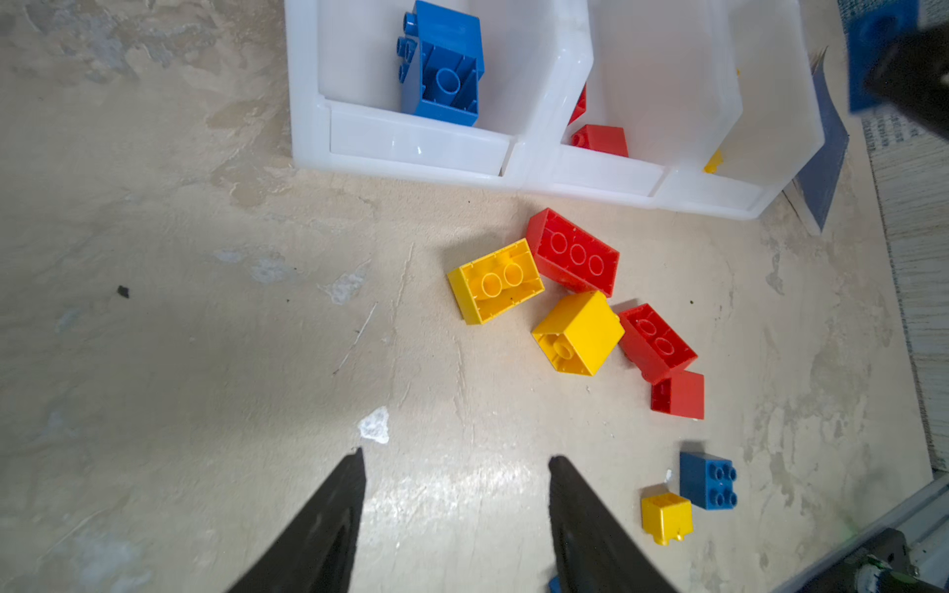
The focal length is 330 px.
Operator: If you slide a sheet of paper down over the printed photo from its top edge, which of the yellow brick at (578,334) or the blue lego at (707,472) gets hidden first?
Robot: The yellow brick.
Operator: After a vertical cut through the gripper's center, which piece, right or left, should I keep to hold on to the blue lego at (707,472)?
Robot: Right.
